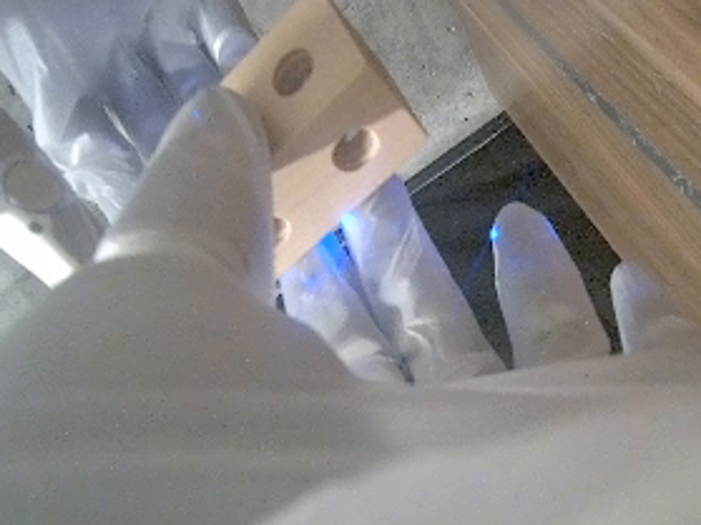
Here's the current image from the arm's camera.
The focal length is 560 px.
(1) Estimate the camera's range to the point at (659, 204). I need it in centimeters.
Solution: 37.7 centimeters.
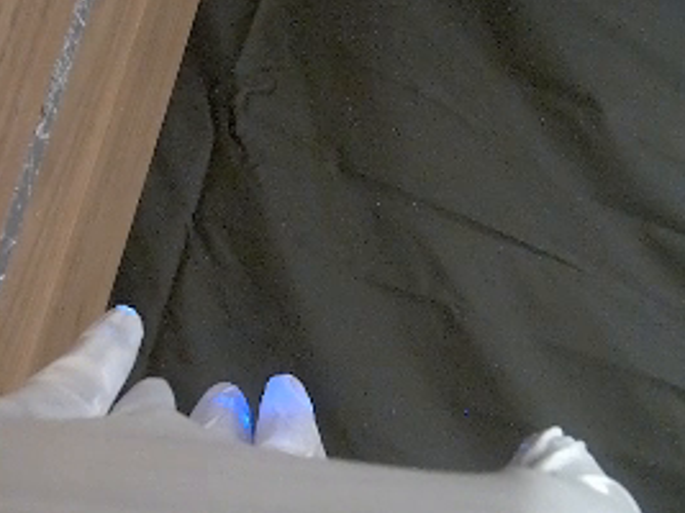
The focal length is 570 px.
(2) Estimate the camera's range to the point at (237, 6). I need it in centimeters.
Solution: 60.7 centimeters.
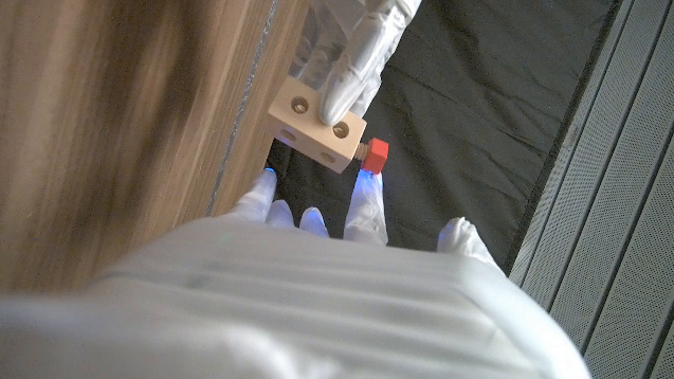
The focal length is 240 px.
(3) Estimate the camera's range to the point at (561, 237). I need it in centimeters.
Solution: 124.5 centimeters.
